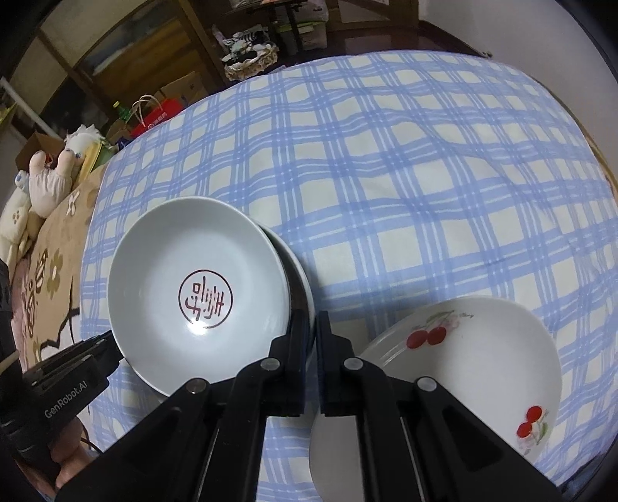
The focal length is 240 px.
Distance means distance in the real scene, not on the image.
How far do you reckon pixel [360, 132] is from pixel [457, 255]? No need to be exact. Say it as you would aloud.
fifteen centimetres

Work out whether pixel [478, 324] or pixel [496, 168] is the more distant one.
pixel [496, 168]

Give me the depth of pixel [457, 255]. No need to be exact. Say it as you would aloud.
fifteen centimetres

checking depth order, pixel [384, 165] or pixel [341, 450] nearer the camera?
pixel [341, 450]

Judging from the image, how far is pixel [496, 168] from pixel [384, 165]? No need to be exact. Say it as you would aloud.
eleven centimetres

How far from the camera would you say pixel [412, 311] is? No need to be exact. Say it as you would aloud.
fifteen centimetres

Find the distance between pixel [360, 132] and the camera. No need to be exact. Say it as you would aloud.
twenty-one centimetres

